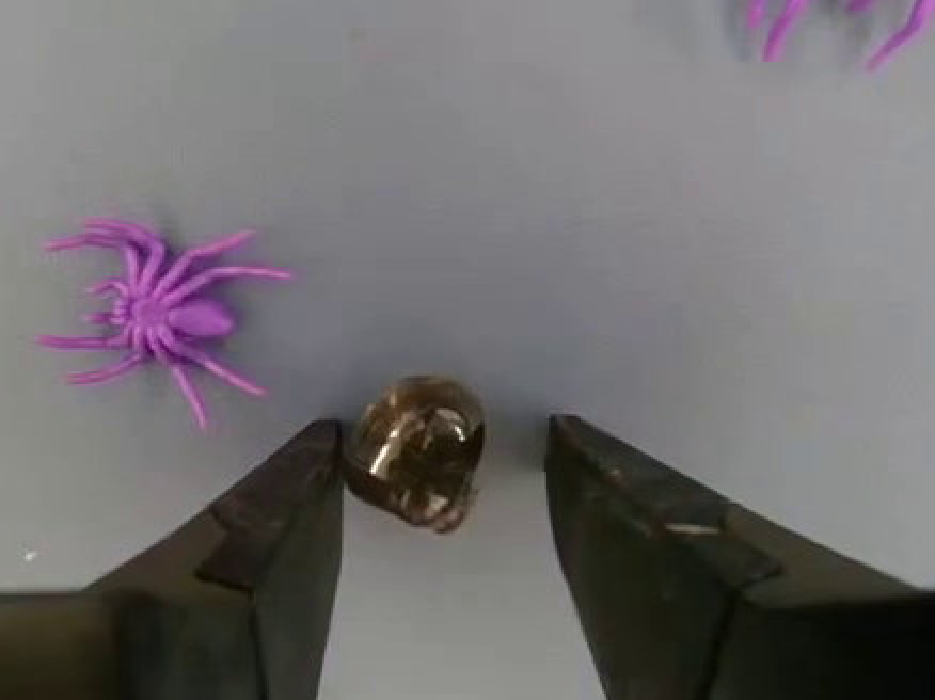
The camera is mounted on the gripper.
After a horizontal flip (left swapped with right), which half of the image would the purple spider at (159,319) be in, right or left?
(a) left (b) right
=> (b) right
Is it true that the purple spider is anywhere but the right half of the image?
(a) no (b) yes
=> (b) yes
